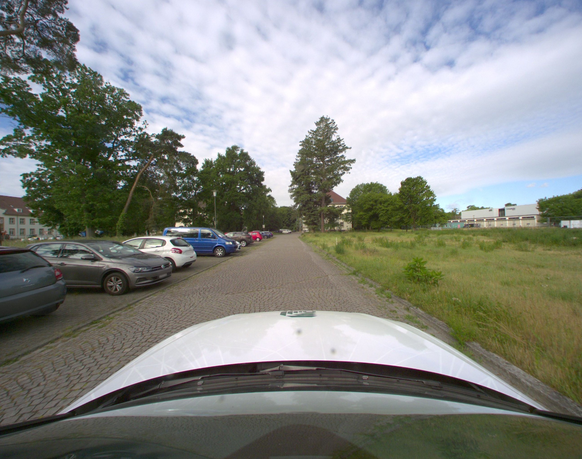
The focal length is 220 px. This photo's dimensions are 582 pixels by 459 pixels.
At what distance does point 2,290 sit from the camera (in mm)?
3395

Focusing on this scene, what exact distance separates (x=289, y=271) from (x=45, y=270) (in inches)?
238

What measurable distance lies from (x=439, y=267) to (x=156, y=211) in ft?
133

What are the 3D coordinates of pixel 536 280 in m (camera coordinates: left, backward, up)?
(-6.00, -5.41, -1.28)

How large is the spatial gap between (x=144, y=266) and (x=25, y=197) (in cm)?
6957

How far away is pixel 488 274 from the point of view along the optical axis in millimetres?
6337

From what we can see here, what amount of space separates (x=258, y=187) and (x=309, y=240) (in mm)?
46780

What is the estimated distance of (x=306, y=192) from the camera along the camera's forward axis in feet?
180

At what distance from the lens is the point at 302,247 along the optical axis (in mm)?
19949

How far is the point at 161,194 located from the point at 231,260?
1294 inches

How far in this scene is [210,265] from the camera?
1043 cm

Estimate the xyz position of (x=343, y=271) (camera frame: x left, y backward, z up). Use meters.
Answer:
(-1.81, -8.18, -1.60)

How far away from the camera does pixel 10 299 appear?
3.44 metres

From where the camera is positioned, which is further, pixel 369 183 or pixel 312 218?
pixel 369 183

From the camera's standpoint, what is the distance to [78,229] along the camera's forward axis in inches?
2053

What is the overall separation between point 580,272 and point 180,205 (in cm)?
5199

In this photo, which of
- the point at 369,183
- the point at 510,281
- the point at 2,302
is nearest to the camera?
the point at 2,302

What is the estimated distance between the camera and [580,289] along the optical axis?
4.75 metres

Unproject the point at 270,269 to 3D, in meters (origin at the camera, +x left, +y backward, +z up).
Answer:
(0.99, -8.64, -1.62)

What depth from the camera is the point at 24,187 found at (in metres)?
45.6

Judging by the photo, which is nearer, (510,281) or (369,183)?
(510,281)

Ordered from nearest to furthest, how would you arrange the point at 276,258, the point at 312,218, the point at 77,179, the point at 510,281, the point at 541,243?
the point at 510,281 → the point at 276,258 → the point at 541,243 → the point at 77,179 → the point at 312,218
